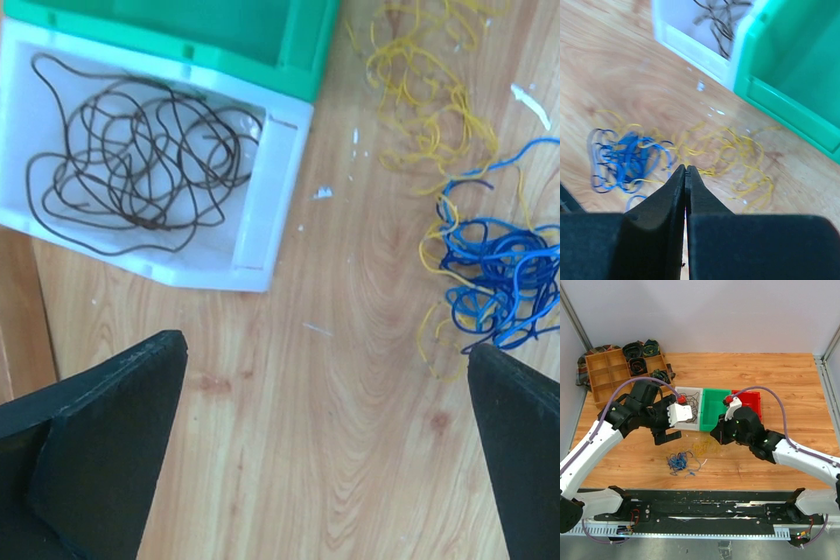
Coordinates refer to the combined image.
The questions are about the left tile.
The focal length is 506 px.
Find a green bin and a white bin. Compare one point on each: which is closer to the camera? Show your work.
Green bin: pixel (209, 59), depth ≈ 26.0 cm
White bin: pixel (281, 198), depth ≈ 31.0 cm
Depths: 26.0 < 31.0
Answer: green bin
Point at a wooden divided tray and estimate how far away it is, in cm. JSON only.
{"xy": [15, 315], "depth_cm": 37.9}
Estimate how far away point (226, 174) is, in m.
0.34
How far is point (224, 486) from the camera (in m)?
0.40
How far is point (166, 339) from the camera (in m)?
0.14
